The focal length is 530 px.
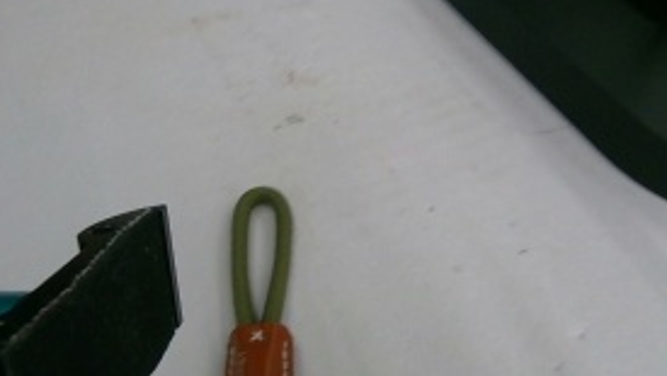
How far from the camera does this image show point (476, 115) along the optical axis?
0.280m

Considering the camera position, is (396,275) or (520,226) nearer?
(396,275)

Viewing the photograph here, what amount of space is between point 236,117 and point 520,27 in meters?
0.167

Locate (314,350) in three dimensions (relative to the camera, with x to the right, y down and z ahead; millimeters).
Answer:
(-7, 59, 191)

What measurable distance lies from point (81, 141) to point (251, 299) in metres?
0.115

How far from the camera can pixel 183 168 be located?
0.792ft

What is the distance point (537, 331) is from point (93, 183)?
0.194m

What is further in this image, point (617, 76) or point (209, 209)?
point (617, 76)

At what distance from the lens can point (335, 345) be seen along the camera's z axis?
0.632 ft

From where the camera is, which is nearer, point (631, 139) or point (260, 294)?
point (260, 294)

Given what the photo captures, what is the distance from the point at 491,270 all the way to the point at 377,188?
0.063m

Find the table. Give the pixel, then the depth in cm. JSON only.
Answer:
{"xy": [100, 71], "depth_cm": 27.9}

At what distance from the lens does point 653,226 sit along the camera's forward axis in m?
0.239

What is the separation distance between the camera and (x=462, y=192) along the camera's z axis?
0.244m

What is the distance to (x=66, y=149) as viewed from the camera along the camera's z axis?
0.800ft

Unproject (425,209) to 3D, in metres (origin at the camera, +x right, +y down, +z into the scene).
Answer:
(0.042, 0.010, 0.236)

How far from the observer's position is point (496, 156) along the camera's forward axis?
261 millimetres

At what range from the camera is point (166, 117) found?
0.261 m
